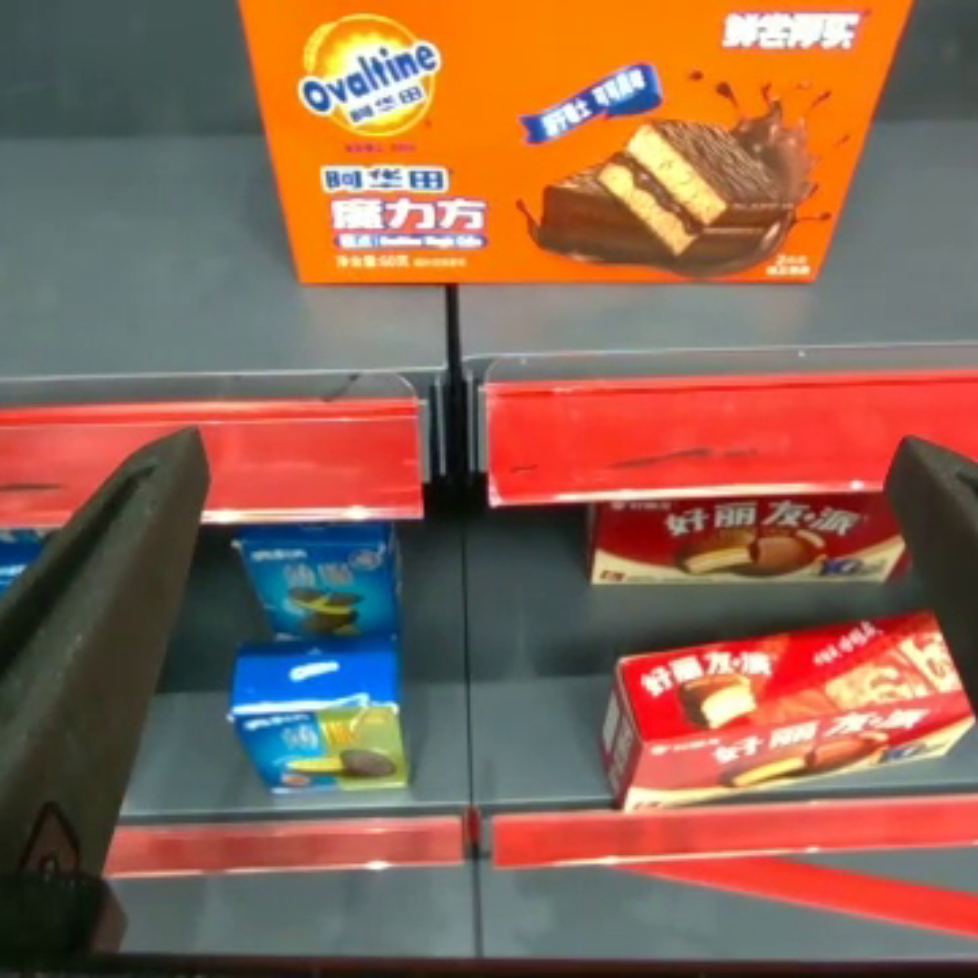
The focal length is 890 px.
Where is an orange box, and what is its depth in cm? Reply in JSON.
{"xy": [528, 139], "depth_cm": 26.5}
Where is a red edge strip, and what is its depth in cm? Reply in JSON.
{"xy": [963, 819], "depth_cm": 60.5}
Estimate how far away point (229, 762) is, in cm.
61.1
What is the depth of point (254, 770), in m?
0.608
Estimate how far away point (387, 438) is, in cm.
28.2
